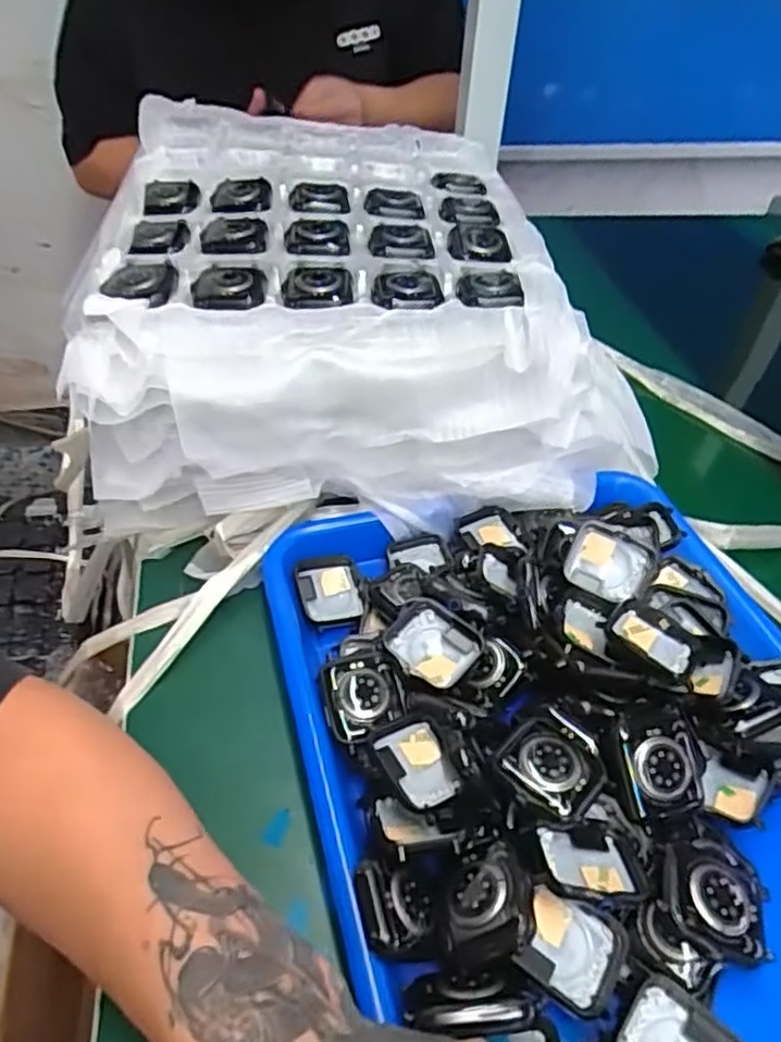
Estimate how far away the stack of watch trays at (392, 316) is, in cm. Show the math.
Edges: (56, 383), (627, 383)
Physical size ≈ 40.4 cm
Size in the image = 627 − 56 = 571 px
Focal length ≈ 720 px
Depth = focal length × physical size ÷ size in the image = 720 × 40.4 ÷ 571 = 50.9 cm
